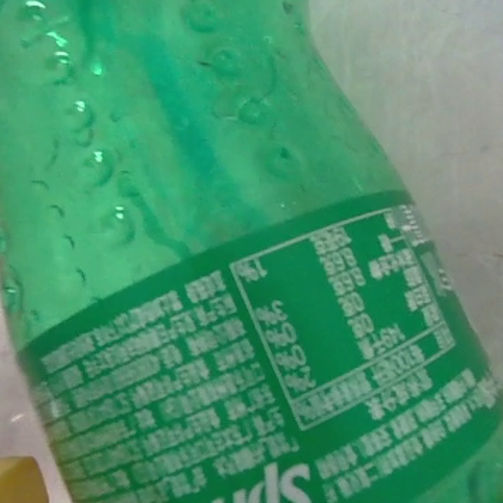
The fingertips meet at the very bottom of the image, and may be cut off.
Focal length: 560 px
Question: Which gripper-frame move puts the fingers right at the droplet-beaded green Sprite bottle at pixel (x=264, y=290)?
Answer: Left: 0.2 inches, then up: 1.8 inches, then back: 0.8 inches

